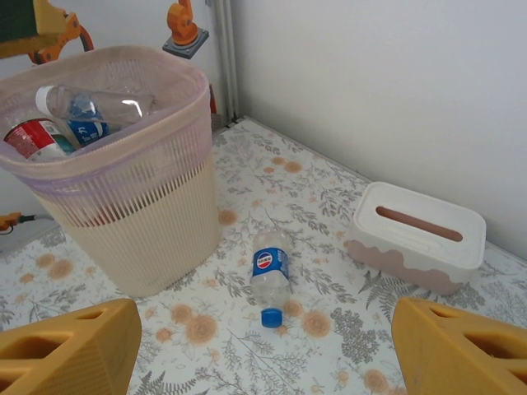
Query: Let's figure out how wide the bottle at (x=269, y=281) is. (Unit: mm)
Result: about 55 mm
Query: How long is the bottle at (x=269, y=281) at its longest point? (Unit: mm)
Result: about 157 mm
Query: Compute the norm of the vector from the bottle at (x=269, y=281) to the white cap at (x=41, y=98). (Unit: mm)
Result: about 410 mm
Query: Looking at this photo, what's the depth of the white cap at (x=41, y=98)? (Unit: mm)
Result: about 441 mm
